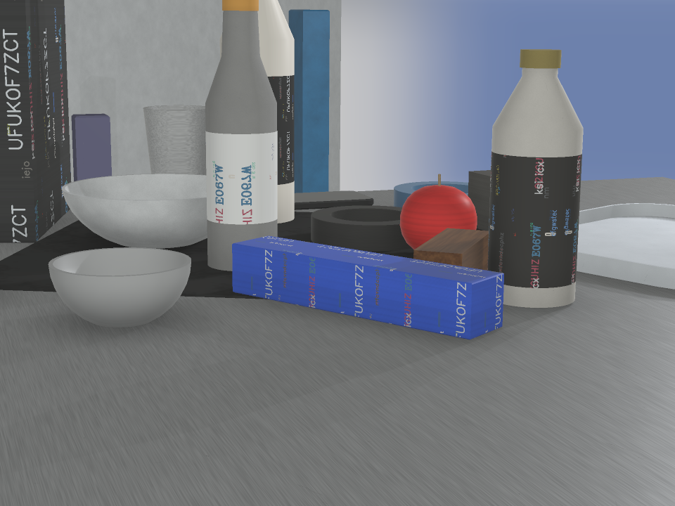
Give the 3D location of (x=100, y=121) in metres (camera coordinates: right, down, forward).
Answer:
(-0.545, -0.303, 2.701)

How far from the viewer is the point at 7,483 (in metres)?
0.55

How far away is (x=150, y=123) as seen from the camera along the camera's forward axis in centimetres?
121.6

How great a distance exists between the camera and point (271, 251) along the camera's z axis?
0.88 m

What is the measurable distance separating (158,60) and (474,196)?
380.1 cm

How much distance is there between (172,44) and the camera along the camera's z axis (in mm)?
4890

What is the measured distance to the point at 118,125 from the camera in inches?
182.42

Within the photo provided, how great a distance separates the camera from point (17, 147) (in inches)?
42.97

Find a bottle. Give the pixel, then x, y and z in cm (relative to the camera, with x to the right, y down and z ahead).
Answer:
(240, 140), at (-8.0, -9.2, 96.4)

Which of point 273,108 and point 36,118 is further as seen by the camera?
point 36,118

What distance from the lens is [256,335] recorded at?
2.619 ft

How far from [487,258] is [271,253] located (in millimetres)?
174

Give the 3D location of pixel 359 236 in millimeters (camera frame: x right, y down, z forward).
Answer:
(20, -15, 1072)

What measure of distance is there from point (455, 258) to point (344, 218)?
32.0 centimetres

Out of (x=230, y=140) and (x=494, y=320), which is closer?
(x=494, y=320)

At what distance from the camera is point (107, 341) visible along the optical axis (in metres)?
0.78

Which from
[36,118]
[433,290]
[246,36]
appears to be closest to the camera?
[433,290]

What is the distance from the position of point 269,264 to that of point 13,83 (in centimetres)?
35.5
